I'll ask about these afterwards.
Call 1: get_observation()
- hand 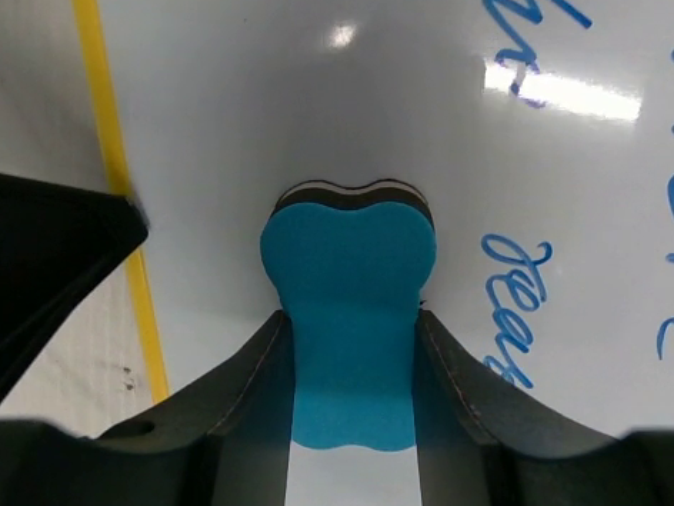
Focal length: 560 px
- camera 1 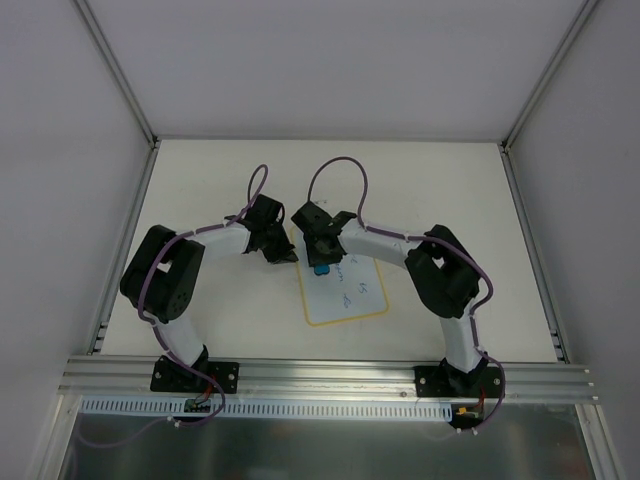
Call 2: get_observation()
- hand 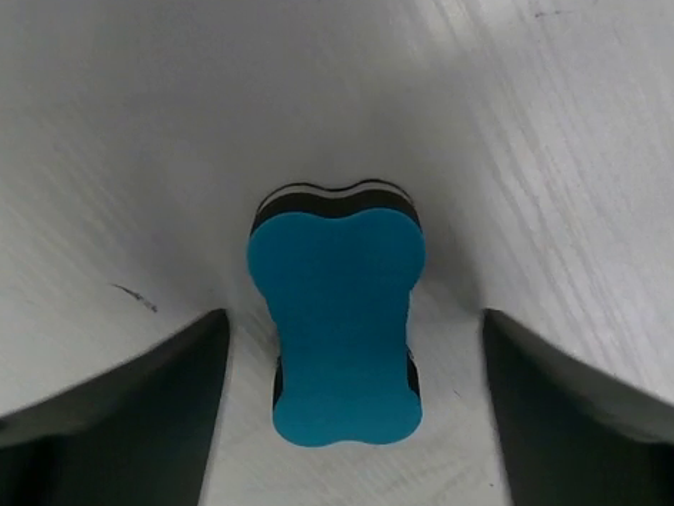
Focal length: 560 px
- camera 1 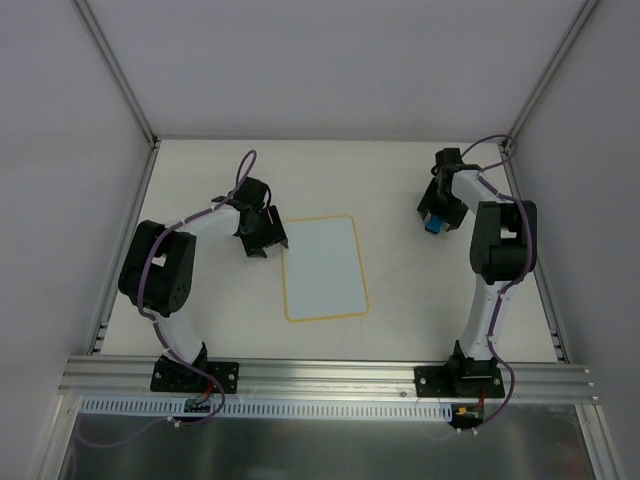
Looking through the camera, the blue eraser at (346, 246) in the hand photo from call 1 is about 123 mm away.
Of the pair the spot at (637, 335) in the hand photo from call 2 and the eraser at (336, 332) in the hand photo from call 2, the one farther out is the spot at (637, 335) in the hand photo from call 2.
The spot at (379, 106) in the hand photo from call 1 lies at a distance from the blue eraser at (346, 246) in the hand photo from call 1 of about 34 mm.
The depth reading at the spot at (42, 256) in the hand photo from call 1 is 114 mm.
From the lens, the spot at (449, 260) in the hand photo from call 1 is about 145 mm away.
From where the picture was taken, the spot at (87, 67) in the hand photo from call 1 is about 132 mm away.
